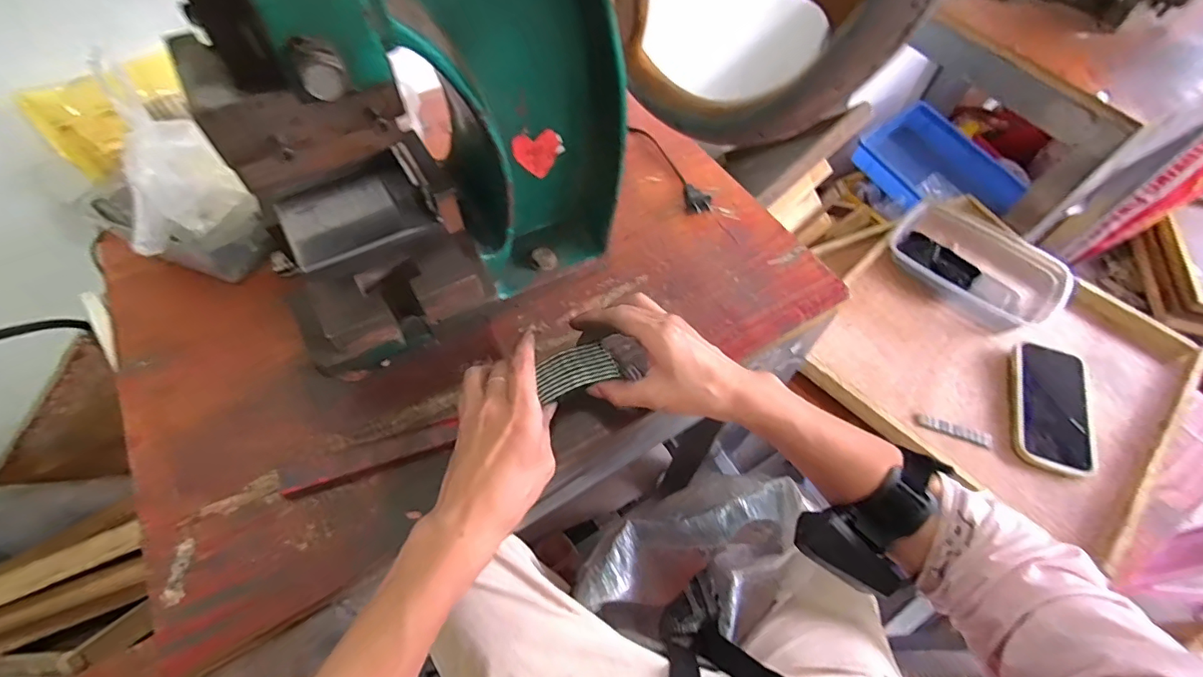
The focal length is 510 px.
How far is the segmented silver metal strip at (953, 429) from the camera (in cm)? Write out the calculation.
Edges: (913, 417), (993, 444)
Actual span parallel to the image plane ≈ 10.2 cm
Span in pixels = √((993 − 913)² + (444 − 417)²) = 84 px
Distance = focal length × actual span / span in pixels = 510 × 10.2 / 84 = 61.9 cm
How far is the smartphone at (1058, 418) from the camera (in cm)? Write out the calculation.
Edges: (1050, 348), (1054, 473)
Actual span parallel to the image plane ≈ 15.3 cm
Span in pixels = √((1054 − 1050)² + (473 − 348)²) = 125 px
Distance = focal length × actual span / span in pixels = 510 × 15.3 / 125 = 62.4 cm
